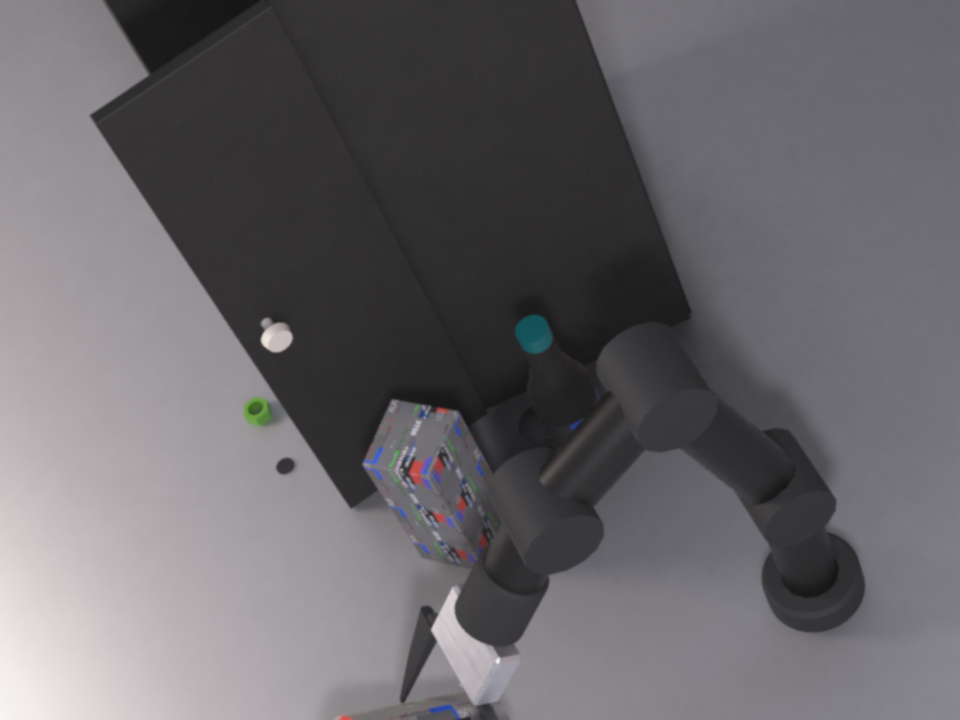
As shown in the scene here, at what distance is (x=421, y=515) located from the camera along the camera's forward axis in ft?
6.809

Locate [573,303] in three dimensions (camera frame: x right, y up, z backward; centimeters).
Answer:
(9.0, 5.5, -216.0)

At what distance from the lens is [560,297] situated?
214.8 centimetres

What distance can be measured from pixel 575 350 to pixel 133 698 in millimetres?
550

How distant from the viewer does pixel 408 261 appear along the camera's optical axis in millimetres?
2044

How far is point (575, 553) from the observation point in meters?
1.746

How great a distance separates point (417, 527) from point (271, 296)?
28.2 centimetres

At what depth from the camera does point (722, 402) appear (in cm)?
175.1

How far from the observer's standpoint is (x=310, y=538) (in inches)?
87.30

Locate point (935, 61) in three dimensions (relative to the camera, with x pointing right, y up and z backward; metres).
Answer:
(0.474, 0.311, -2.326)

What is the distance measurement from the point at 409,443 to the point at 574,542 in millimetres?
326

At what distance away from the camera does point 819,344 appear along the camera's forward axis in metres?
2.171

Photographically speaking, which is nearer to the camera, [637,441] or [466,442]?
[637,441]

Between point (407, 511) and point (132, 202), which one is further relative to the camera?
point (132, 202)

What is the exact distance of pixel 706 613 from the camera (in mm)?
2043

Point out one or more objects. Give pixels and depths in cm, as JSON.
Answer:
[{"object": "nut", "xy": [255, 406], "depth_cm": 232.4}]

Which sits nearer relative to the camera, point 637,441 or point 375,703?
point 637,441

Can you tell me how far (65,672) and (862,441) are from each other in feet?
2.665
